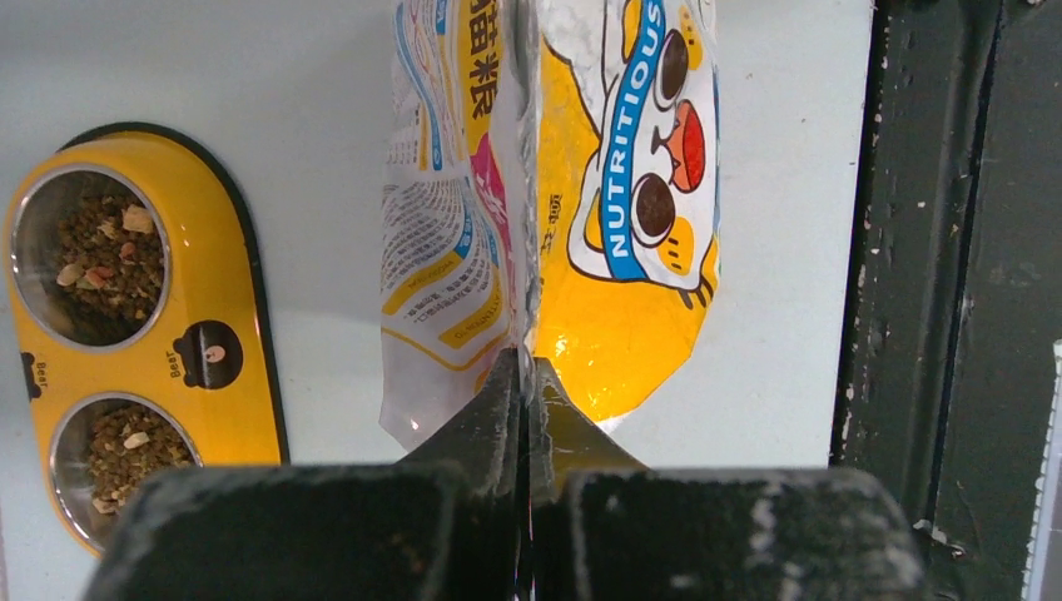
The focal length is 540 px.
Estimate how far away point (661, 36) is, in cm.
17.8
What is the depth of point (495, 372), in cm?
12.7
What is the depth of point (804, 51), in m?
0.34
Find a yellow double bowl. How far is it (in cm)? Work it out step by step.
Pixel: (157, 368)
Endpoints: (23, 361), (263, 307)
Apparent span = sqrt((263 - 23)**2 + (361 - 307)**2) = 246 px
True span ~ 18.8 cm
Distance from the camera = focal length * true span / apparent span = 540 * 18.8 / 246 = 41.3 cm
